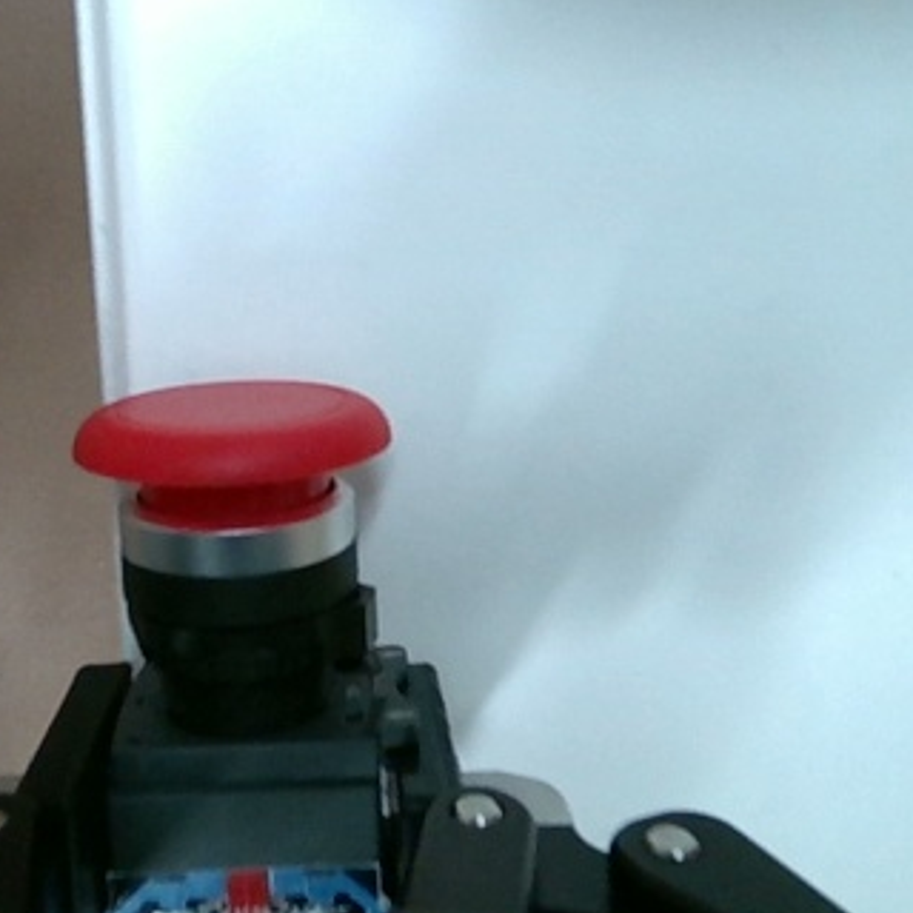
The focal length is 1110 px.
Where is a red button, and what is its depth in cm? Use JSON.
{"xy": [223, 457], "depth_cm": 13.5}
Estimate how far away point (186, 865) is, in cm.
13.1
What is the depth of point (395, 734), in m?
0.135
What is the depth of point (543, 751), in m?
0.169
